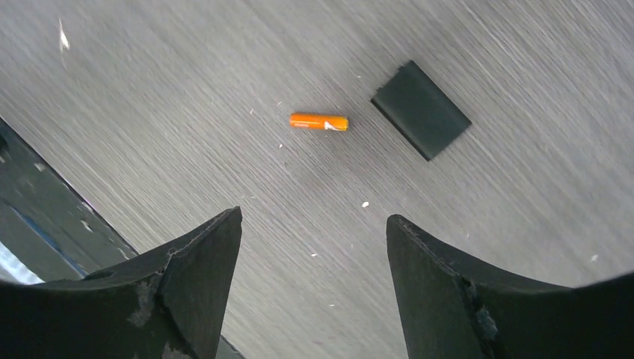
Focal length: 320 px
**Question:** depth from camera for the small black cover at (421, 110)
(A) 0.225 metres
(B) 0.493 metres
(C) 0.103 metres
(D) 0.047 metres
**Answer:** (A)

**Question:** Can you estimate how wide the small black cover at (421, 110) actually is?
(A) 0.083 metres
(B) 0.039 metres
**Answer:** (B)

